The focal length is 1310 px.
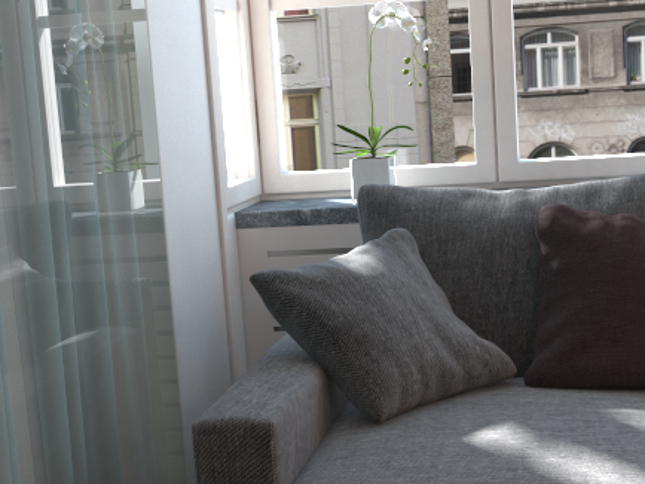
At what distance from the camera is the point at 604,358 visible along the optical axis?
112 inches

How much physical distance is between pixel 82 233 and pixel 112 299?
19 centimetres

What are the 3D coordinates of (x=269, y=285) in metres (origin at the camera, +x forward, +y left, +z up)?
(2.81, 0.11, -0.09)

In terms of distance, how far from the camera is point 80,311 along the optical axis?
7.94 ft

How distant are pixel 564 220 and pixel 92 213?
44.0 inches

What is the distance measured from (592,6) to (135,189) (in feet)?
188

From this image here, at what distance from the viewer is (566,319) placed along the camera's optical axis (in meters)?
2.91

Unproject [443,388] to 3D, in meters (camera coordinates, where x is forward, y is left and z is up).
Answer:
(2.82, -0.26, -0.32)

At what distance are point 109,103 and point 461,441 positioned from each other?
0.96m

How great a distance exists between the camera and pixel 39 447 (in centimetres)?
220

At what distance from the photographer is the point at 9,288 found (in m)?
2.12

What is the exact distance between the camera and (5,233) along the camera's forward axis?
83.3 inches

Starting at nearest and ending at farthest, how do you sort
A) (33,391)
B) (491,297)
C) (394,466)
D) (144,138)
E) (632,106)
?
(33,391), (394,466), (144,138), (491,297), (632,106)

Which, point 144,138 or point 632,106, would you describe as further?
point 632,106

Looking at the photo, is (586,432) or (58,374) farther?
(586,432)

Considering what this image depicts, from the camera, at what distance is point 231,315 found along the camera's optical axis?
343 cm

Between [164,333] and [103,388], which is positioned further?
[164,333]

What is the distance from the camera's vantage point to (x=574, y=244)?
298 cm

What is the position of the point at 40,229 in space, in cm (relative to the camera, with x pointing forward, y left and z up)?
(226, 48, 2)

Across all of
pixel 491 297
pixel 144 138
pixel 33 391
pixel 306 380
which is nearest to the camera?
pixel 33 391

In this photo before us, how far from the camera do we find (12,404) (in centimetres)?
211

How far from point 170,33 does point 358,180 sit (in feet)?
2.46

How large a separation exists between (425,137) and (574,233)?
189 feet
